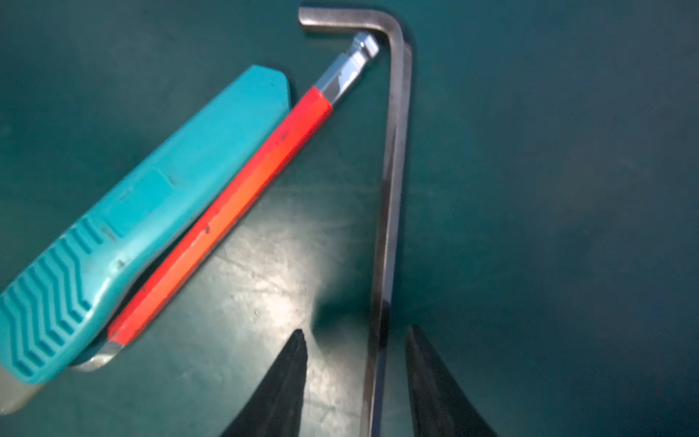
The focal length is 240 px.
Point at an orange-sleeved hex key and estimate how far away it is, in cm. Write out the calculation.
Location: (311, 111)
Endpoints: (88, 371), (374, 39)
Size in pixels = √((374 − 88)² + (371 − 39)²) = 438 px
Physical size ≈ 17.5 cm
Depth = focal length × physical size ÷ size in pixels = 240 × 17.5 ÷ 438 = 9.6 cm
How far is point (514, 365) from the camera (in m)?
0.101
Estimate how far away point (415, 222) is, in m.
0.101
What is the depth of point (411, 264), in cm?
10.2
